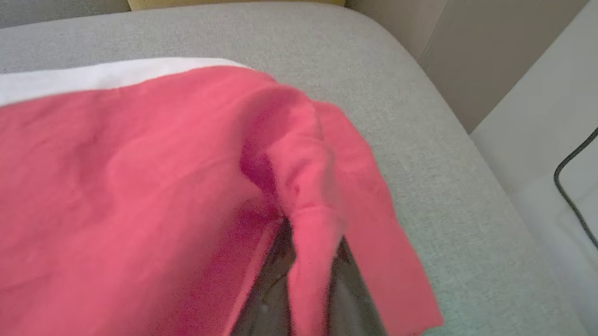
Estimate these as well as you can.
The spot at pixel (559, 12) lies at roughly 13.5 inches from the camera.
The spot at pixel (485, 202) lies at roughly 7.6 inches from the camera.
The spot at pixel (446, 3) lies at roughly 11.9 inches from the camera.
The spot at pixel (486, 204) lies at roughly 7.5 inches from the camera.
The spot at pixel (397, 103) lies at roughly 9.7 inches from the camera.
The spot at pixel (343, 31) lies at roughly 12.1 inches from the camera.
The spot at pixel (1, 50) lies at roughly 9.4 inches from the camera.
